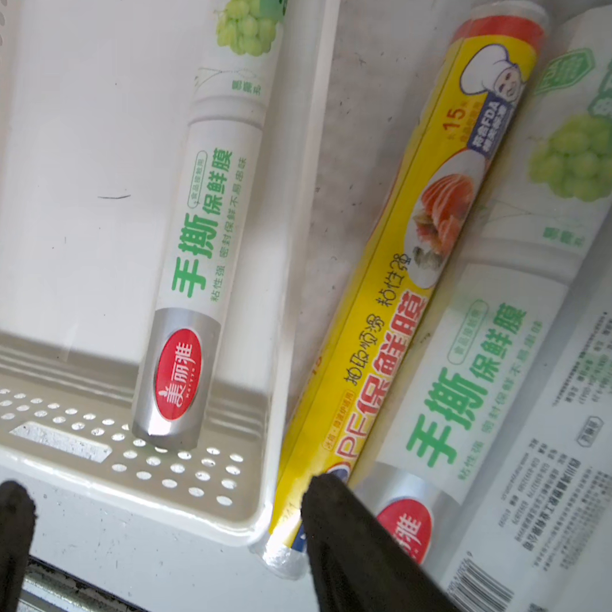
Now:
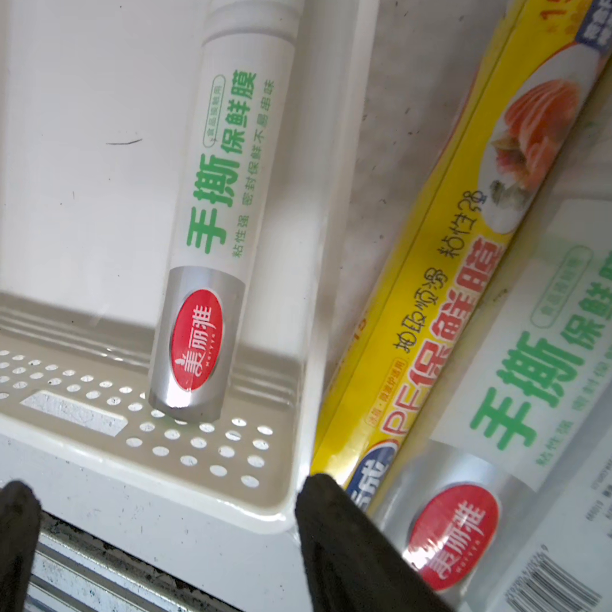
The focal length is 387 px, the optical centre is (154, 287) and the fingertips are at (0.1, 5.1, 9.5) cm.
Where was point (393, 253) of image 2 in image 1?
[342, 301]
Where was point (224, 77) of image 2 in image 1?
[206, 152]
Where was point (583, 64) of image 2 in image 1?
[474, 164]
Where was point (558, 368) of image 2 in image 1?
[469, 397]
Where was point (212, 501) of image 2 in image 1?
[190, 518]
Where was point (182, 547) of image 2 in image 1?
[156, 580]
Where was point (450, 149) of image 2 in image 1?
[383, 219]
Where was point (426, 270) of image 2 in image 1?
[367, 316]
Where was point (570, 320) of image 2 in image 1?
[475, 359]
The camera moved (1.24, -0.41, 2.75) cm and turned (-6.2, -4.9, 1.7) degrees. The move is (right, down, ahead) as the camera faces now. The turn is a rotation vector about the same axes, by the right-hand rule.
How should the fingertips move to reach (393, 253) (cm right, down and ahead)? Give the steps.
Match in image 1: (342, 301)
Lens distortion: small
Corrected for the turn = (342, 301) rotated by (6.2, 4.9, -1.7) degrees = (385, 252)
Disparity in x = 385 - 393 = -8 px, too small to triangulate
Estimated depth ~ 18.8 cm
Right of the camera = (x - centre x) * depth / focal length = (393 - 154) * 18.8 / 387 = 11.6 cm
Down from the camera = (y - centre y) * depth / focal length = (253 - 287) * 18.8 / 387 = -1.7 cm
Offset = (right, down, depth) - fingertips = (11.6, -1.7, 18.8) - (0.1, 5.1, 9.5) = (11.5, -6.8, 9.3) cm
Between the fingers? no
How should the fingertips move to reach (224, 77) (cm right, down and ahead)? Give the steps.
Match in image 1: (206, 152)
Lens distortion: small, but non-square pixels can throw off triangulation
Estimated depth ~ 18.8 cm
Right of the camera ~ 3.4 cm
Down from the camera ~ -9.5 cm
Offset = (right, down, depth) - fingertips = (3.4, -9.5, 18.8) - (0.1, 5.1, 9.5) = (3.3, -14.6, 9.3) cm
Between the fingers? no
